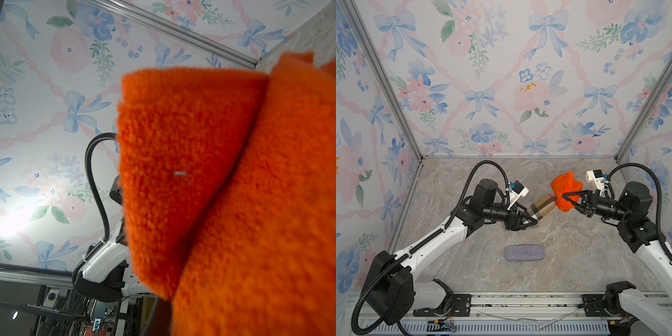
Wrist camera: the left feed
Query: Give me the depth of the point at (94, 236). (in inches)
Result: 32.5 inches.
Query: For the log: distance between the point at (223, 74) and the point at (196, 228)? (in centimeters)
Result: 4.7 centimeters.
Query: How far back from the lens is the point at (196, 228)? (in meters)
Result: 0.063 meters.
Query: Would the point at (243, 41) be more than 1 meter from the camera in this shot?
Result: No.
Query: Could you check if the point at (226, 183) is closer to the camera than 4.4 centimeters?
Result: No.
